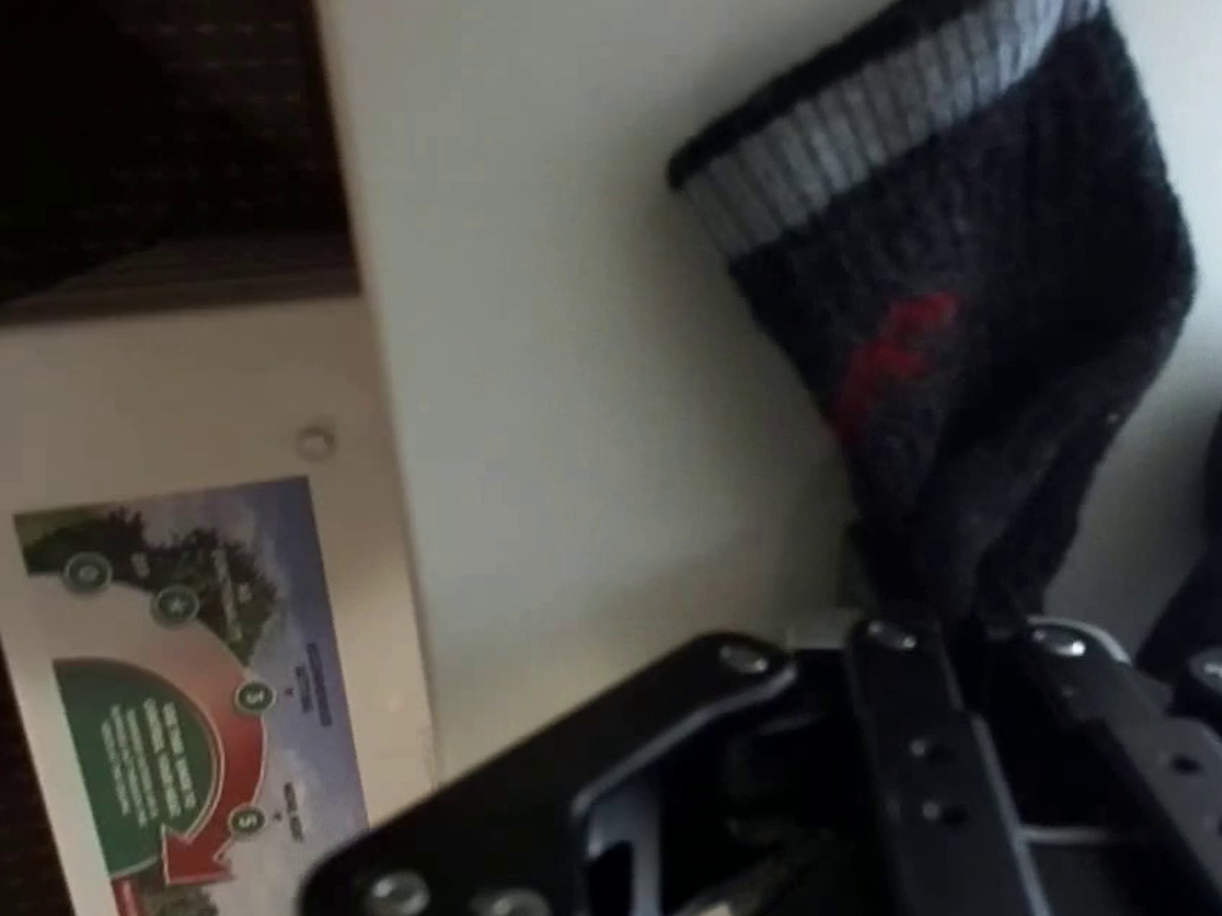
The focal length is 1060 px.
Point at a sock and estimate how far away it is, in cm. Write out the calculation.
Position in the image: (928, 191)
Endpoints: (810, 392), (1169, 185)
Span in the image = √((1169 - 810)² + (392 - 185)²) = 414 px
Actual span ≈ 5.8 cm
Depth = focal length × actual span / span in the image = 1060 × 5.8 / 414 = 14.9 cm
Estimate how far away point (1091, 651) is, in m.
0.127
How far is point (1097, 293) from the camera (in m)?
0.152
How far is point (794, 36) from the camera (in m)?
0.139
